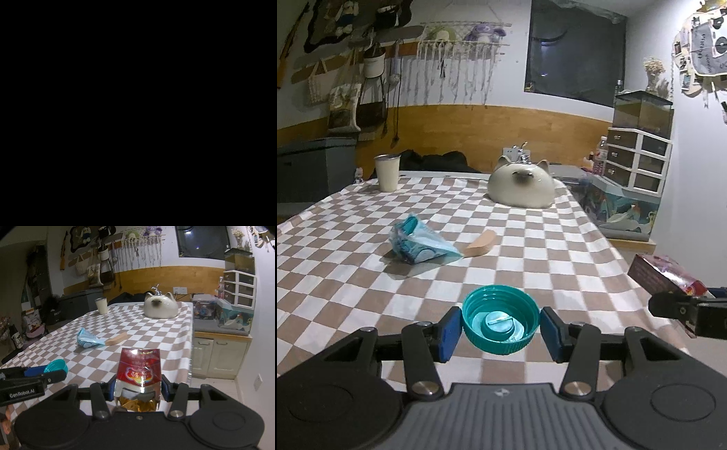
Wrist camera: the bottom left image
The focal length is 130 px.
(1) Distance between the red shiny snack packet located at <139, 369> and the surface at <62, 382> please
A: 39 centimetres
B: 25 centimetres
Solution: B
(2) Checking: how far is the surface at <212, 333> from the surface at <123, 313>?
A: 44 centimetres
B: 72 centimetres
Solution: B
(3) Is the surface at <212, 333> at a shallower depth than the red shiny snack packet located at <139, 369>?
A: No
B: Yes
Solution: A
(4) Camera distance of the surface at <186, 290>?
A: 194 centimetres
B: 136 centimetres
Solution: B
(5) How much distance separates the camera from the surface at <41, 317>?
A: 269 centimetres
B: 180 centimetres
Solution: B
(6) In this picture, how far from the camera is the surface at <123, 313>?
A: 44 centimetres
B: 75 centimetres
C: 26 centimetres
Solution: B
